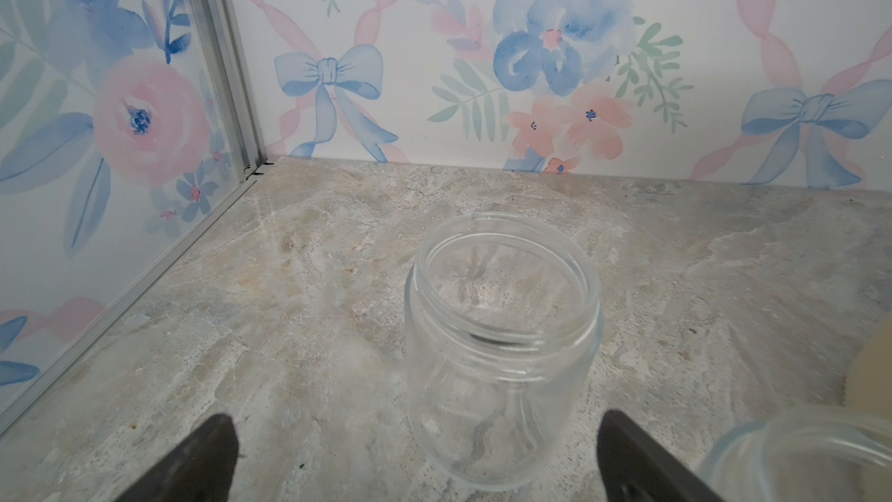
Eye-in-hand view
**Give the distance from the end effector fingertips to the jar @ <503, 282>. Measure in centimetres.**
around 21.1 cm

